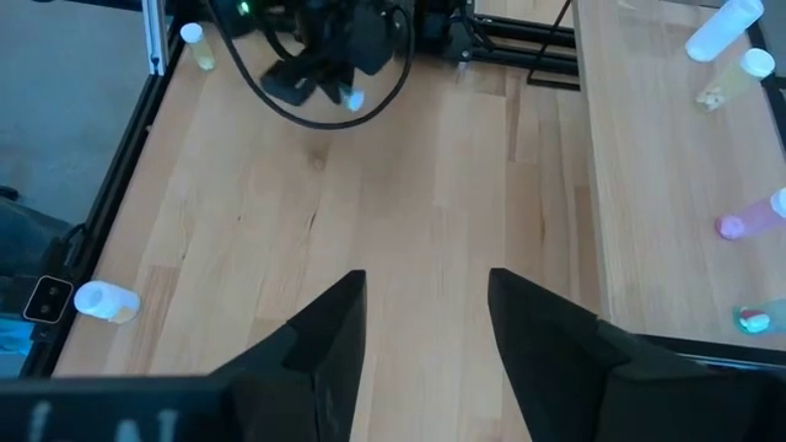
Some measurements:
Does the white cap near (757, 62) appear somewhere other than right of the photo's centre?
no
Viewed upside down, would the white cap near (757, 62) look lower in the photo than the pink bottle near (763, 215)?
yes
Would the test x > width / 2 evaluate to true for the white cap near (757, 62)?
yes
